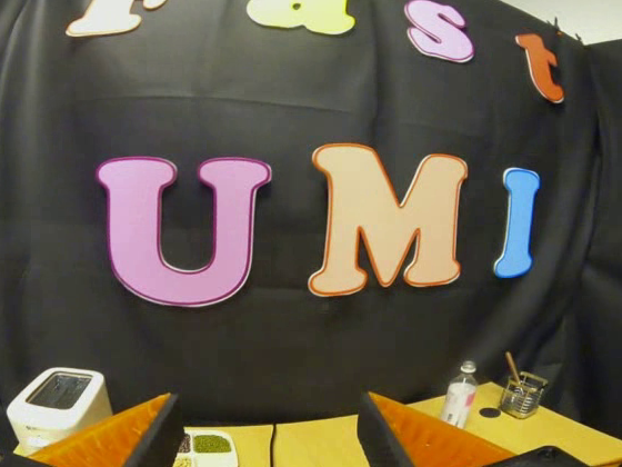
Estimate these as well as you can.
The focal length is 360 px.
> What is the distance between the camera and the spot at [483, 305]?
It's about 29.8in away.
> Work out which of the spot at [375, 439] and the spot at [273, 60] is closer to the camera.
The spot at [375, 439], I think.
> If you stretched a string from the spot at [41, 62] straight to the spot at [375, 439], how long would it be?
Looks like 33.0in.
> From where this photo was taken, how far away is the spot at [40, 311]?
About 20.7in from the camera.
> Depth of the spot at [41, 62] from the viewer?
Around 19.2in.
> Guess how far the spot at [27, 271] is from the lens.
It's 20.2in away.
